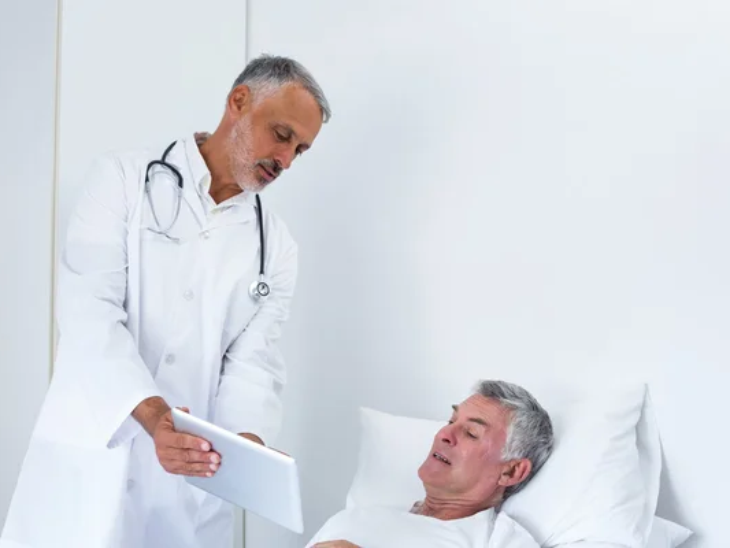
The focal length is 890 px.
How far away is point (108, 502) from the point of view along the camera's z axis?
1.61 meters

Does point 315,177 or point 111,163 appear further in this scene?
point 315,177

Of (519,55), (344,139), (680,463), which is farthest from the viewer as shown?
(344,139)

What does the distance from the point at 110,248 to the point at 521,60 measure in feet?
3.42

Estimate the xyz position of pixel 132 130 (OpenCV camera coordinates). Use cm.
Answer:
(-65, -40, 251)

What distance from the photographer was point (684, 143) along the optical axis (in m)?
1.80

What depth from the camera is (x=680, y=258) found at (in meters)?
1.79

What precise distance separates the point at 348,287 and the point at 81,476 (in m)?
1.00

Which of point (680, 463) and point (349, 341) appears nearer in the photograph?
point (680, 463)

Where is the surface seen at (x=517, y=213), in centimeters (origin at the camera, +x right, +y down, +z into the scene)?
(35, -14, 207)

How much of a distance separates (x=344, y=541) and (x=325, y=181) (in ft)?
4.11

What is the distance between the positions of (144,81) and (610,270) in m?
1.43

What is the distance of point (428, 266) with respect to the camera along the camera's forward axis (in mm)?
2252

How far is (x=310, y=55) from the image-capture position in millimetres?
2660

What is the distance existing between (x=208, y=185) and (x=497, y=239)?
0.69 meters

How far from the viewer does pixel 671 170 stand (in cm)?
181

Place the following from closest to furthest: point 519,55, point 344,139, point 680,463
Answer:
1. point 680,463
2. point 519,55
3. point 344,139

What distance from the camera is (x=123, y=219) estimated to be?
5.81 ft

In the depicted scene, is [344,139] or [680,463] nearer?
[680,463]

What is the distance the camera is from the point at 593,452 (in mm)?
1733

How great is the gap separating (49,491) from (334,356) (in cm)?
98

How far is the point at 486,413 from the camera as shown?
1808mm

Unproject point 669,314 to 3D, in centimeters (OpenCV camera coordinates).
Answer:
(61, 8, 180)
